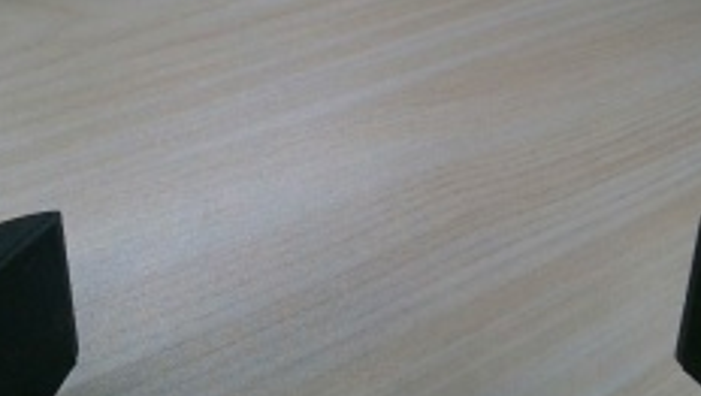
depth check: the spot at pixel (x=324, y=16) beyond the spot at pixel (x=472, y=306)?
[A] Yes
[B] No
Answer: A
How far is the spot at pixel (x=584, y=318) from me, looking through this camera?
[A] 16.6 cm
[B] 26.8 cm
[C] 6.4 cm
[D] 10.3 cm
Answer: A
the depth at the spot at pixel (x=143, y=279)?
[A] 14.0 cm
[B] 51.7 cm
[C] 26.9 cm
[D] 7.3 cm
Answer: A
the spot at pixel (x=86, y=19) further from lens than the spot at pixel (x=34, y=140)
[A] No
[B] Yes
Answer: B
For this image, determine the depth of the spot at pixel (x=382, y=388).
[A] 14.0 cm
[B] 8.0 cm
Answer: A
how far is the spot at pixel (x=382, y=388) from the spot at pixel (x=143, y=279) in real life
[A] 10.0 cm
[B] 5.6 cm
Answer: B
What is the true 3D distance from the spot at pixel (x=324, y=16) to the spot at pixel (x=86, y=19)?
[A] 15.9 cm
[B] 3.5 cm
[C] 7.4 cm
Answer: C
